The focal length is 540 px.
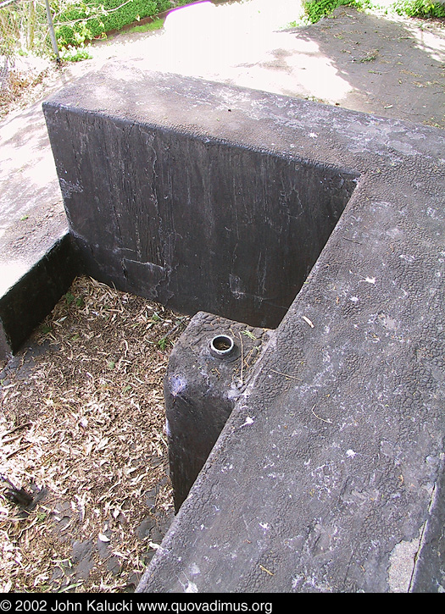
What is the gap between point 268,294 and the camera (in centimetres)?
380

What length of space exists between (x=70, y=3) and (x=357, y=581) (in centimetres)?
1118

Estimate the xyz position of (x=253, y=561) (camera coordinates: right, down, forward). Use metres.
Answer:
(0.09, 0.74, 1.57)

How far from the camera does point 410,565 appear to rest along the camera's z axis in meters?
1.56

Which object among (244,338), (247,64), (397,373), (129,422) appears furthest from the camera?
(247,64)

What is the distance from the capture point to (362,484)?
68.2 inches

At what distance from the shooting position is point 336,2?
9430mm

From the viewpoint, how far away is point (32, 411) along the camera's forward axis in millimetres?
3707

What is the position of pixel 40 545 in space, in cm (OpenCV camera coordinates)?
(-103, 135, 304)

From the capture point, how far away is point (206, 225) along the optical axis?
368 cm

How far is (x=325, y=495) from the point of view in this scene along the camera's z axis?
171 cm

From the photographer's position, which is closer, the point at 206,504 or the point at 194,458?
the point at 206,504

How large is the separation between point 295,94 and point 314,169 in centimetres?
368

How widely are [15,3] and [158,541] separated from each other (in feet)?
25.3

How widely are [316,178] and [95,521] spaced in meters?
2.39

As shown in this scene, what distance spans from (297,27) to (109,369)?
695 cm

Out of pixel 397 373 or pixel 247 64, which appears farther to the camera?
pixel 247 64

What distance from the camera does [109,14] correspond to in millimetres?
10133

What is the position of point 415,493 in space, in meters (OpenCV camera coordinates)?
(0.61, 0.59, 1.71)

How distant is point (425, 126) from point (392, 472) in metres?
2.57

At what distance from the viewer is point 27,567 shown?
116 inches

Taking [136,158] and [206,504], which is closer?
[206,504]

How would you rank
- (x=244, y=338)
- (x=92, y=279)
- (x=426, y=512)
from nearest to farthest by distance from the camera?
(x=426, y=512) → (x=244, y=338) → (x=92, y=279)
